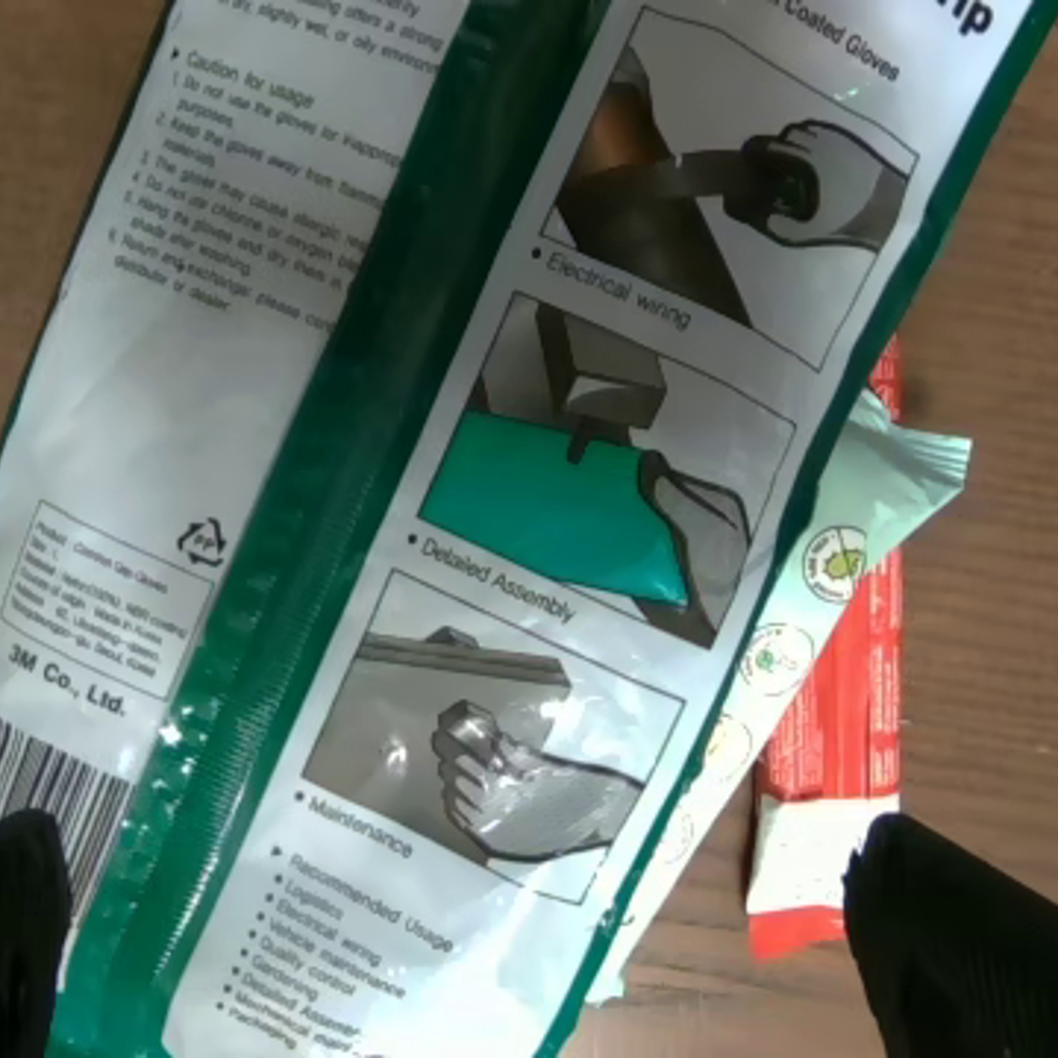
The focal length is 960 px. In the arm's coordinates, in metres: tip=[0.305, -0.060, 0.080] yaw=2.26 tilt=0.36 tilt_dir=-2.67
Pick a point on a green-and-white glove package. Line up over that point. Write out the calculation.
Green-and-white glove package: pixel (474, 530)
Going straight down, the gripper lands at: (415, 705)
Offset right in the image ≈ 0.009 m
Offset up in the image ≈ 0.028 m
Image right, in the arm's axes = (cos(yaw), sin(yaw)) = (cos(2.26), sin(2.26)) = (-0.636, 0.772)
Image up, in the arm's axes = (-sin(yaw), cos(yaw)) = (-0.772, -0.636)
Move = offset right × image right + offset up × image up = 0.009 × (-0.636, 0.772) + 0.028 × (-0.772, -0.636) = (-0.027, -0.011) m
New position = tip + move = (0.305, -0.060) + (-0.027, -0.011) = (0.278, -0.071) m
Length of the move = √((-0.027)² + (-0.011)²) = 0.029 m
Lined up before moving (within 0.02 m)? 0.029 ≥ 0.02, so no
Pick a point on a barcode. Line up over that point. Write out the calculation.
Barcode: pixel (33, 780)
Going straight down, the gripper lands at: (415, 705)
Offset right in the image ≈ -0.066 m
Offset up in the image ≈ -0.017 m
Image right, in the arm's axes = (cos(yaw), sin(yaw)) = (cos(2.26), sin(2.26)) = (-0.636, 0.772)
Image up, in the arm's axes = (-sin(yaw), cos(yaw)) = (-0.772, -0.636)
Move = offset right × image right + offset up × image up = -0.066 × (-0.636, 0.772) + (-0.017) × (-0.772, -0.636) = (0.055, -0.040) m
New position = tip + move = (0.305, -0.060) + (0.055, -0.040) = (0.360, -0.100) m
Length of the move = √(0.055² + (-0.040)²) = 0.068 m
Lined up before moving (within 0.02 m)? 0.068 ≥ 0.02, so no
